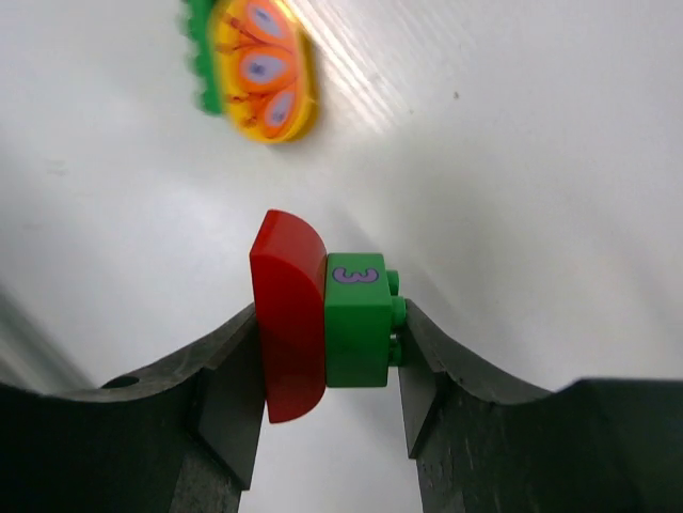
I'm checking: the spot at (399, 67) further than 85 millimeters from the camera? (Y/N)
Y
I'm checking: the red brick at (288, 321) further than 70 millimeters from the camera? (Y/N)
Y
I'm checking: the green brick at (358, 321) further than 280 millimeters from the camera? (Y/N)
N
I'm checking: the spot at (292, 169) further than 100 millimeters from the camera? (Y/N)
Y
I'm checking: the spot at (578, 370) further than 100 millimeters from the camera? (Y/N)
Y
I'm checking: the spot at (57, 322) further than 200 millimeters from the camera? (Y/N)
Y
